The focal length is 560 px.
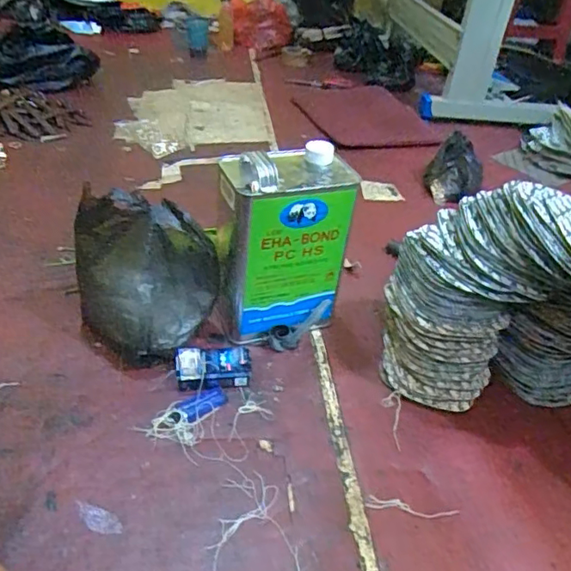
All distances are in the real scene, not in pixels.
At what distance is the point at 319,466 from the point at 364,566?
0.12 m

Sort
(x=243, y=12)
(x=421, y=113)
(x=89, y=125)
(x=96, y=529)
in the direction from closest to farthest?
(x=96, y=529)
(x=89, y=125)
(x=421, y=113)
(x=243, y=12)

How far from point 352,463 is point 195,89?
1.42 meters

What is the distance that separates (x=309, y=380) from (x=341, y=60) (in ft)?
6.04

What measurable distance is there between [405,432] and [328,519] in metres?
0.17

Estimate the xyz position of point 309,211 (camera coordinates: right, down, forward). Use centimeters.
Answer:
(3.0, -9.4, 72.1)

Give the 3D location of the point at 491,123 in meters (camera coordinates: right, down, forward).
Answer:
(0.621, -0.489, 1.692)

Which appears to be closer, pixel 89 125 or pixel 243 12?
pixel 89 125

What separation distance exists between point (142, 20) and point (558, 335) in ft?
7.83

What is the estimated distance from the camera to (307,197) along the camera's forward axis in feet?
2.34

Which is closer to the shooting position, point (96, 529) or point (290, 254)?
point (96, 529)

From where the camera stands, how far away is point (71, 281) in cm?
91.5

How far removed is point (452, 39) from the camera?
6.696ft

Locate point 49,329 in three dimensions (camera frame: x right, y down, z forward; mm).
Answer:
(-352, 66, 837)

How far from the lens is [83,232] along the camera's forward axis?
0.74m

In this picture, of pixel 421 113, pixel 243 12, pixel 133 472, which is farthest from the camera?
pixel 243 12

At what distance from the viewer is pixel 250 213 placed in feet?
2.30

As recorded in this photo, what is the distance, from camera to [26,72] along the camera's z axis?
65.44 inches

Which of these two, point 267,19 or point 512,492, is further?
point 267,19

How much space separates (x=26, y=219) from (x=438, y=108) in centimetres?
122.3

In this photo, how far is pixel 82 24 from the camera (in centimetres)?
245.6

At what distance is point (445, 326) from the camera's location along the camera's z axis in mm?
712

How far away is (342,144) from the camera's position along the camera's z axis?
1.52 m
